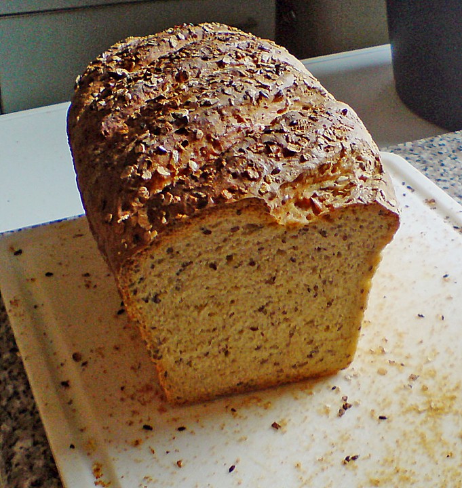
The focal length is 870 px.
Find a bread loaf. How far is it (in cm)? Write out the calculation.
Location: (231, 208)
Edges: (157, 34), (301, 379)
Span in pixels = sqrt((301 - 157)^2 + (379 - 34)^2) = 374 px
Actual span ≈ 17.0 cm
Distance from the camera = focal length * actual span / span in pixels = 870 * 17.0 / 374 = 39.5 cm
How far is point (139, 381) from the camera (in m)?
0.428
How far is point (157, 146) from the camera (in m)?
0.391
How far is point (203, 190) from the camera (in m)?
0.368
